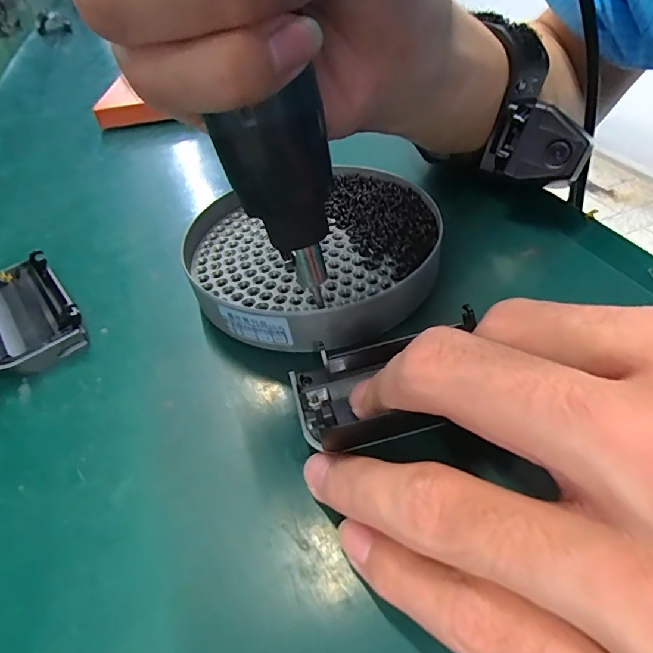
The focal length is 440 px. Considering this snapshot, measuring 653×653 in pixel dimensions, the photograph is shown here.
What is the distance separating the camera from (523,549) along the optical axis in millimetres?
75

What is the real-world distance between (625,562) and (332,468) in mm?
69

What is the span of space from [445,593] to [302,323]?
0.097 meters

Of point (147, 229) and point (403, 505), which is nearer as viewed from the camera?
point (403, 505)

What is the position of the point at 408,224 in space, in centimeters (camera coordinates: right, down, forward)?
(3.7, -4.6, 20.1)

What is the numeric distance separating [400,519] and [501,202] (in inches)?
7.48

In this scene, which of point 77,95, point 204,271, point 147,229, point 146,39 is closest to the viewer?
point 146,39

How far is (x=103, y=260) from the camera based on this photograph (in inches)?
9.22

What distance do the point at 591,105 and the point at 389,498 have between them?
239 mm

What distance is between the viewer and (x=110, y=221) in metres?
0.265

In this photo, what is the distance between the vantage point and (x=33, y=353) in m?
0.177

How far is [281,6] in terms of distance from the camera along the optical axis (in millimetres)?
97

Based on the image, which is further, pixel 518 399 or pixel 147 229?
pixel 147 229

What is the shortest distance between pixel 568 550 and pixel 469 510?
1.7cm

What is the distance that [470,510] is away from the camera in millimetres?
83

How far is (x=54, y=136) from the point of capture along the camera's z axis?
38.7cm

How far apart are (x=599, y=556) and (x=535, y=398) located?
0.026 metres

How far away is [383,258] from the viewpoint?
0.632 feet

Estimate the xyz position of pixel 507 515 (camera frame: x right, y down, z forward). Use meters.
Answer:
(0.032, 0.034, 0.080)

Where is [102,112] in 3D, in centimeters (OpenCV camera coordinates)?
(-18.5, -17.6, 36.6)

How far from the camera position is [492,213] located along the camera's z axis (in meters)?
0.229

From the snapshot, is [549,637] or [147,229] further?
[147,229]

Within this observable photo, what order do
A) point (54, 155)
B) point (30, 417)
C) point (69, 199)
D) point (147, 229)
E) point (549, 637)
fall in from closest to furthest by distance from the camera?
point (549, 637) < point (30, 417) < point (147, 229) < point (69, 199) < point (54, 155)
